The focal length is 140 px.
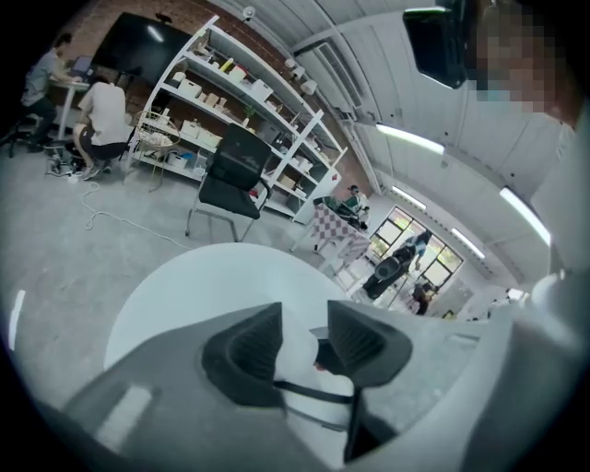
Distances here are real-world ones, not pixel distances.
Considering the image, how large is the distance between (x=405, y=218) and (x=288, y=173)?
473.0cm

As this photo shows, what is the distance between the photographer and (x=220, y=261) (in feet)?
0.696

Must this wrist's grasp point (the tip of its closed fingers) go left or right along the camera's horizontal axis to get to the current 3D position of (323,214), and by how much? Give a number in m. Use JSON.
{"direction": "right", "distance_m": 0.245}

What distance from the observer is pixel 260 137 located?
155.0 cm

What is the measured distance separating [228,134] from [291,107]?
60.04 inches

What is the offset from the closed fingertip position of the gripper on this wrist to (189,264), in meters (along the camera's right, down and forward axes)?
(-0.170, -0.011, 0.059)

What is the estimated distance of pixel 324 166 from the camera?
2.586 meters

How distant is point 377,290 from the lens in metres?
2.161

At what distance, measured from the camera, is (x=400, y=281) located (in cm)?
398.6

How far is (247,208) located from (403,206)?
5.647 metres

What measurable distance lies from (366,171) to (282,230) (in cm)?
354.6

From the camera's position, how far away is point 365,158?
10.476 ft

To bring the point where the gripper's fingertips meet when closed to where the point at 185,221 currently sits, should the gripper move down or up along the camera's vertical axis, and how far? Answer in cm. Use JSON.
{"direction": "up", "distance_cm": 17.3}

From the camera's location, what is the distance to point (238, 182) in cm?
116.8

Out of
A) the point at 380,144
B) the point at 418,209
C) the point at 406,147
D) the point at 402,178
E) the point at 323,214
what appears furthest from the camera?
the point at 418,209

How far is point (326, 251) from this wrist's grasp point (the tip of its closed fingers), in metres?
2.426

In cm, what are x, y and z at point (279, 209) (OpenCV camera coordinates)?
(-39.1, -47.9, 254.8)

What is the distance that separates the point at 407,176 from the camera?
3029 millimetres

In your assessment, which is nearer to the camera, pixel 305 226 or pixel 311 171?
pixel 311 171

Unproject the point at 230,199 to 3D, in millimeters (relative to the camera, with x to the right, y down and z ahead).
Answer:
(-523, -268, 959)

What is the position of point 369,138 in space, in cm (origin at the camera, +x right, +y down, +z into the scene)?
(167.7, -237.3, 280.2)

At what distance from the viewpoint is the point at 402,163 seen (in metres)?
2.713

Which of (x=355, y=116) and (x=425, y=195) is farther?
(x=425, y=195)

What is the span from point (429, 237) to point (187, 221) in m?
3.137

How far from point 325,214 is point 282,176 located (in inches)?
44.79

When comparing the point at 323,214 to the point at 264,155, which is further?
the point at 323,214

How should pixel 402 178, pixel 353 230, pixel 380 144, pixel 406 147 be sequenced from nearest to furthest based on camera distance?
pixel 353 230 < pixel 406 147 < pixel 380 144 < pixel 402 178
